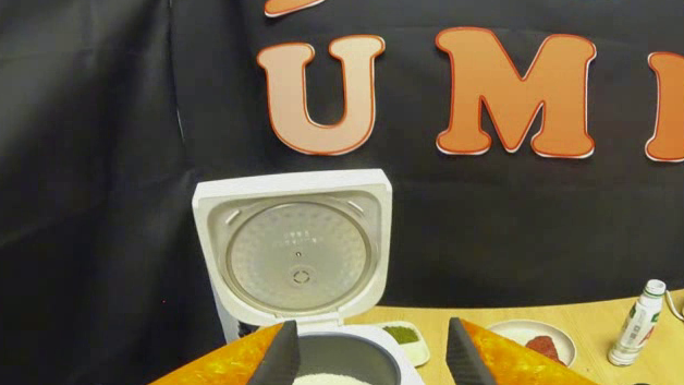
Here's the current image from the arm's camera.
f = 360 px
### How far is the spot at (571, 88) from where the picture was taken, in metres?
0.576 metres or so.

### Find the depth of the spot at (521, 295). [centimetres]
Roughly 73.5 centimetres.

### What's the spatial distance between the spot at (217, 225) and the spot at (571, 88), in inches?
I'd say 27.8 inches.

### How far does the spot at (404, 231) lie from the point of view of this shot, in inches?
The camera is 32.0 inches from the spot at (404, 231).

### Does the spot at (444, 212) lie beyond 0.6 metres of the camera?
yep

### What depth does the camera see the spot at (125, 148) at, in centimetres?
I'd say 73.8 centimetres.

